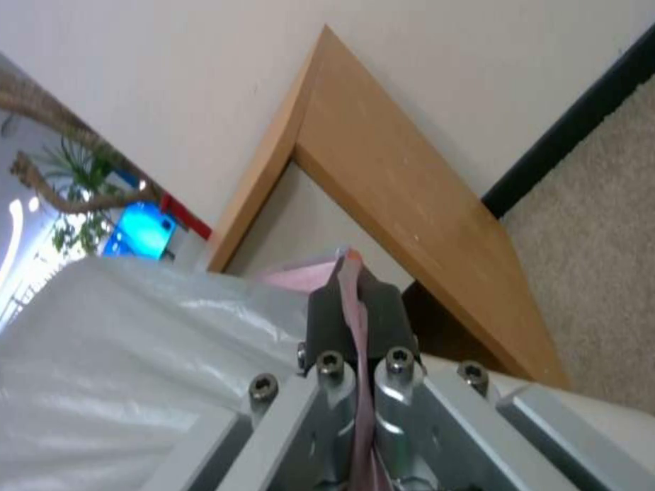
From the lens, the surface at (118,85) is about 26.6in away.
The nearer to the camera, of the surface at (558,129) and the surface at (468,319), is the surface at (468,319).
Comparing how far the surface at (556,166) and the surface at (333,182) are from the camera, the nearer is the surface at (333,182).
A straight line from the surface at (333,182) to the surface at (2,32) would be 29.6in long.
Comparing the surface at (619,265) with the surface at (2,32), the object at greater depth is the surface at (2,32).
